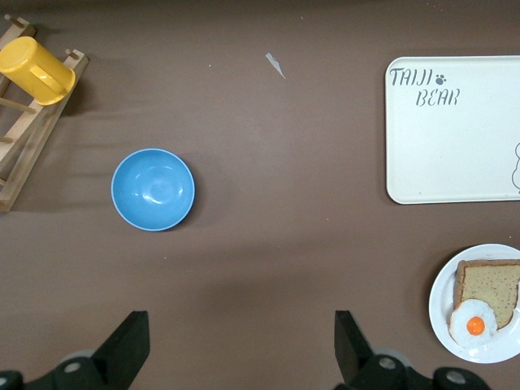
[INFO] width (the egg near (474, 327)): 85 millimeters
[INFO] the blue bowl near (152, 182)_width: 133 millimeters
